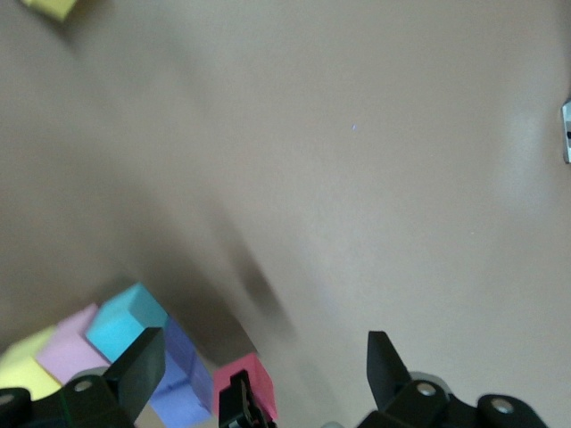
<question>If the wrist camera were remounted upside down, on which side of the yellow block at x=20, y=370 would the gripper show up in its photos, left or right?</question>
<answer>Left</answer>
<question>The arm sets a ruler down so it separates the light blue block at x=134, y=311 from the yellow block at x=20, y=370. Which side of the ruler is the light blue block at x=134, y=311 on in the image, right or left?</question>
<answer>Right</answer>
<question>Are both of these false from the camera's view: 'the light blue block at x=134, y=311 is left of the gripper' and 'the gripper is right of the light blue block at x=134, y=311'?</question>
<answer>No</answer>
